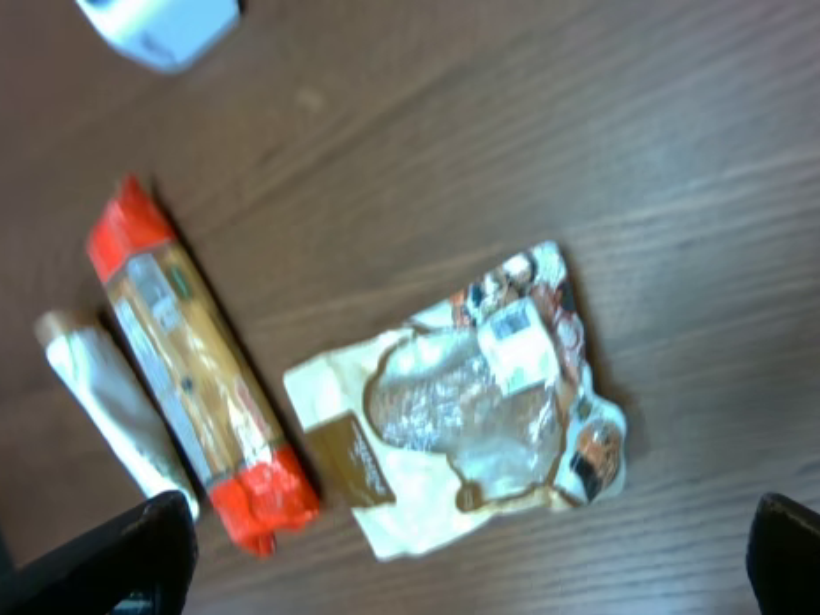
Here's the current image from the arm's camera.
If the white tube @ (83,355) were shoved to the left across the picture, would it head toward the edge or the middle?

the edge

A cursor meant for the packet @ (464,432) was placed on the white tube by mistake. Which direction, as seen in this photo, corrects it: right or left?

right

